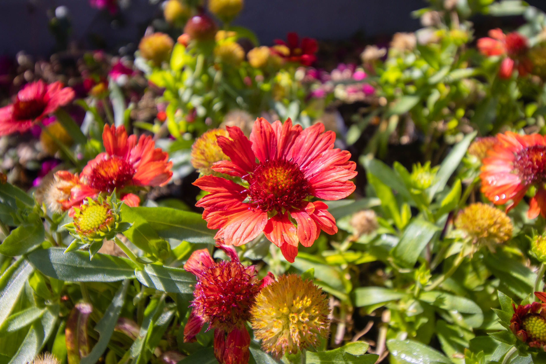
Side to side, the width of the dark red flower center at (226, 293) is about 1 inch.
Measured across, the red ray floret at (276, 185) comes to 3 inches.
From the viewpoint of this photo, the dark red flower center at (226, 293) is 7 inches away.
Looking at the green leaf at (81, 265) and the green stem at (448, 272), the one further back is the green stem.
